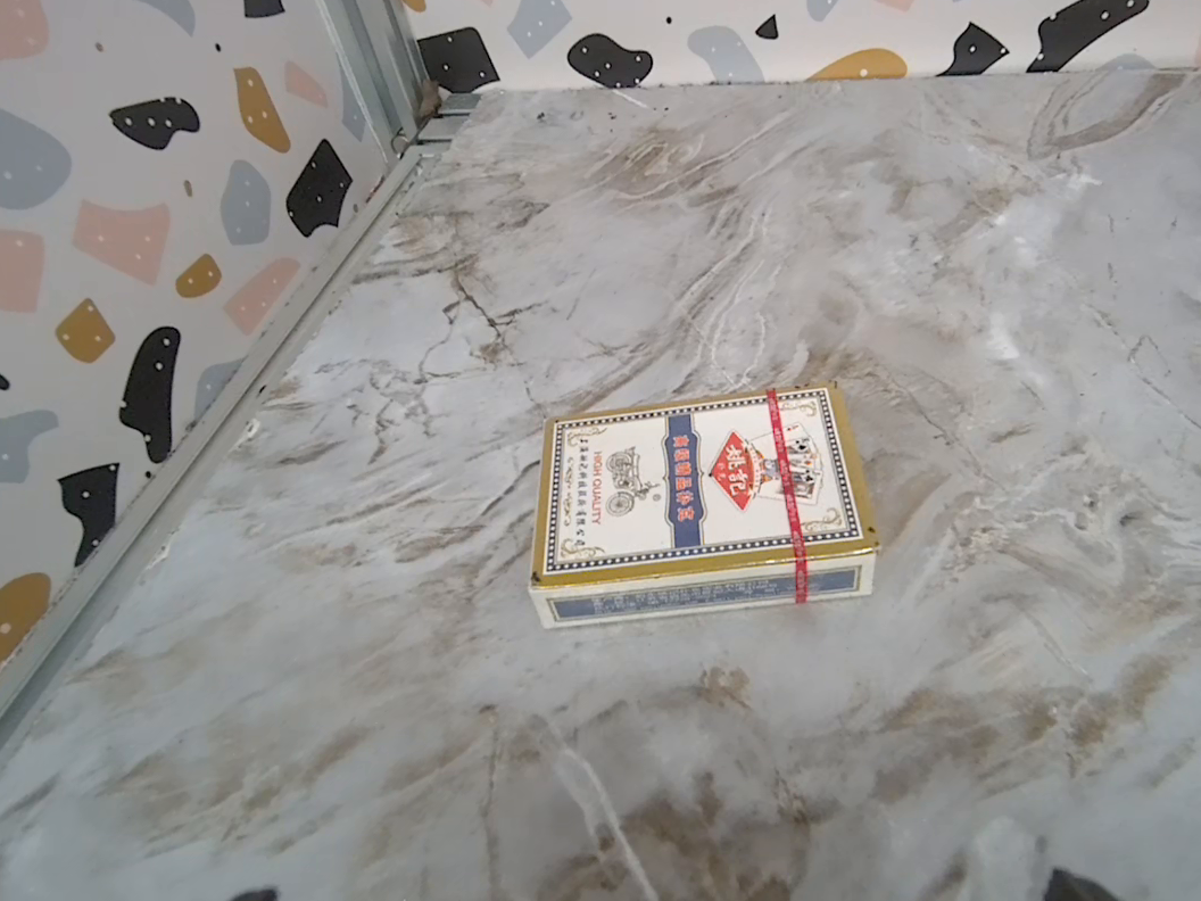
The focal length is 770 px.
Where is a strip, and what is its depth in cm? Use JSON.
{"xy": [789, 507], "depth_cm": 20.3}
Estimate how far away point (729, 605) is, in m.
0.207
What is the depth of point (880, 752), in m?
0.179
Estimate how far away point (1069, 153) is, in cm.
32.7
